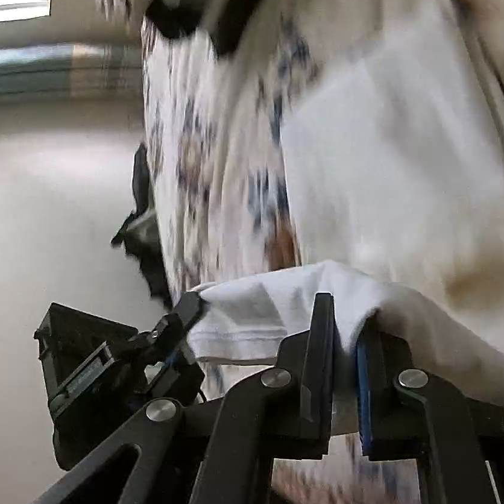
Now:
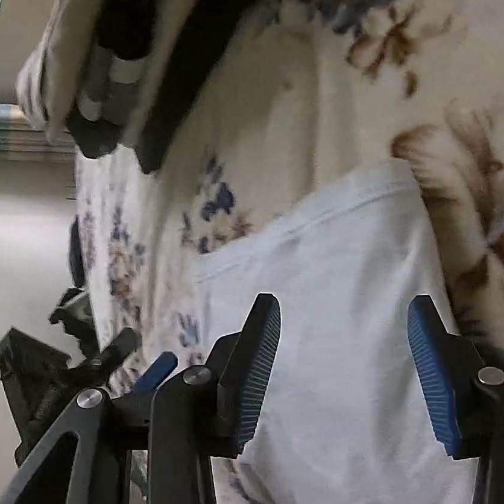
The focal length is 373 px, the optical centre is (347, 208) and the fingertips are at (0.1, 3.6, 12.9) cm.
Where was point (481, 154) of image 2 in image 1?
out of view
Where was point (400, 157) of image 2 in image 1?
out of view
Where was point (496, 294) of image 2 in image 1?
out of view
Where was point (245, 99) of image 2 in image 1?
out of view
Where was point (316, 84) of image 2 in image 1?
out of view
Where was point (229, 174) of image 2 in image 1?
[304, 28]
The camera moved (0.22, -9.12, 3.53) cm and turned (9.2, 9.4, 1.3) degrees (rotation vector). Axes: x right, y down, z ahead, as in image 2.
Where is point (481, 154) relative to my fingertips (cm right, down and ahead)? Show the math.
In image 1: out of view, so can't triangulate
Depth by eye ≈ 18.2 cm
Right of the camera ≈ 6.9 cm
Down from the camera ≈ -2.8 cm
From the fingertips = (right, down, depth) − fingertips = (6.9, -2.8, 18.2) − (0.1, 3.6, 12.9) = (6.8, -6.4, 5.3) cm
If I closed now, would that point be between the fingertips? no
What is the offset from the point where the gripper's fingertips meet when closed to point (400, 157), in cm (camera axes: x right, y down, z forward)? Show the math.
In image 1: out of view, so can't triangulate
Depth by eye ≈ 21.6 cm
Right of the camera = (x − centre x) × depth ÷ focal length = (400 − 347) × 21.6 ÷ 373 = 3.1 cm
Down from the camera = (y − centre y) × depth ÷ focal length = (157 − 208) × 21.6 ÷ 373 = -3.0 cm
From the fingertips = (right, down, depth) − fingertips = (3.1, -3.0, 21.6) − (0.1, 3.6, 12.9) = (3.0, -6.6, 8.7) cm
If I closed now, would that point be between the fingertips? no
